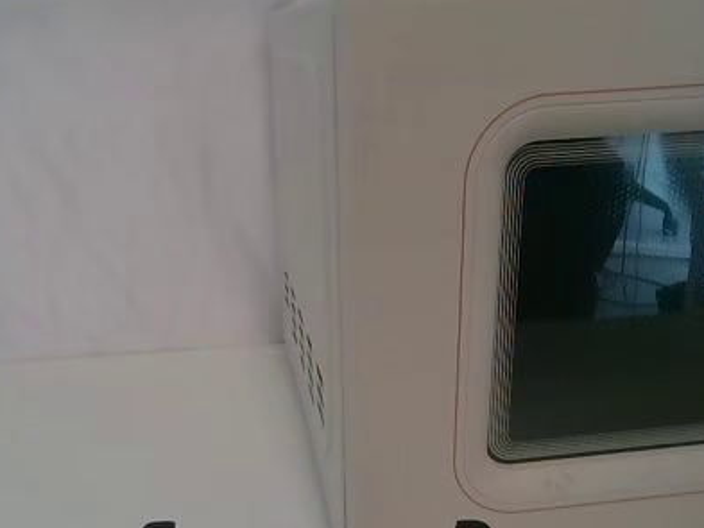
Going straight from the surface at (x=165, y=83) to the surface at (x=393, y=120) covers 31.6 cm.
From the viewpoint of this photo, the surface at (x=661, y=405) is 30.0 cm away.
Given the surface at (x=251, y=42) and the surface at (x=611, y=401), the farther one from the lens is the surface at (x=251, y=42).
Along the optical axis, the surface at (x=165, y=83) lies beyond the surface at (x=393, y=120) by 26.7 cm.
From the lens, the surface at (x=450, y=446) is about 28.4 cm away.
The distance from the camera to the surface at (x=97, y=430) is 45.4 cm.
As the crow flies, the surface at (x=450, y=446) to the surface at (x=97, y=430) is 27.2 cm.
